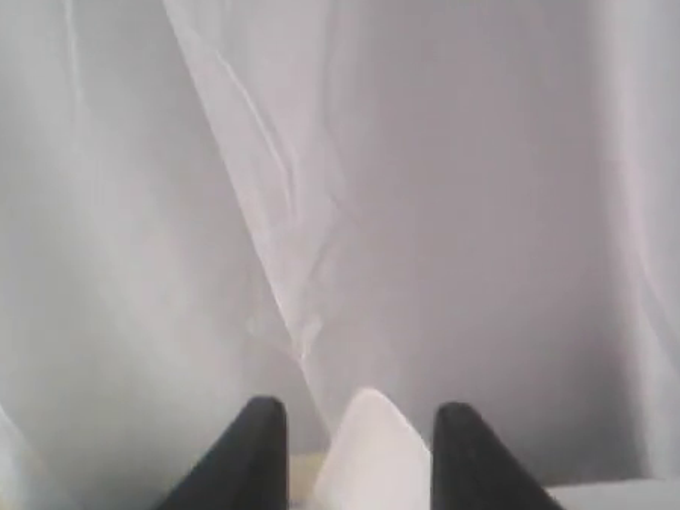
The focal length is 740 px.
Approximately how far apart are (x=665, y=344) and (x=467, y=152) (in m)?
0.202

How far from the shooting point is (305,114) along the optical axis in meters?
0.458

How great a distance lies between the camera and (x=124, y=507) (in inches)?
26.59

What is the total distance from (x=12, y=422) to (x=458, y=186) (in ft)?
1.371

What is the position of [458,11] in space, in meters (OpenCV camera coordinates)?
(0.067, -0.138, 0.423)

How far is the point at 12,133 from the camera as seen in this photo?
48.7cm

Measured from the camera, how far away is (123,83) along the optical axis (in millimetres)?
470

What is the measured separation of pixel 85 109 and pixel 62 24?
2.06 inches

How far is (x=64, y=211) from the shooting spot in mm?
516

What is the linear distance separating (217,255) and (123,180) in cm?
8.1

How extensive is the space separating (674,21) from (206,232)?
1.043 ft

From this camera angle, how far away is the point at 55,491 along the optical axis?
2.143 feet

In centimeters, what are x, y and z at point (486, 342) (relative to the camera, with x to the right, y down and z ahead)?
(10.6, 6.4, 53.8)

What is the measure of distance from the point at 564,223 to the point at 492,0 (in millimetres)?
151

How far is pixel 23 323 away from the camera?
571 millimetres

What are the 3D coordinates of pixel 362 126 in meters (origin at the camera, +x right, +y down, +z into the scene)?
(0.014, -0.079, 0.457)

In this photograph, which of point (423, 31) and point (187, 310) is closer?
point (423, 31)

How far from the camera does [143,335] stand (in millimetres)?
573

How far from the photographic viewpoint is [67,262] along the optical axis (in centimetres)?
53.9
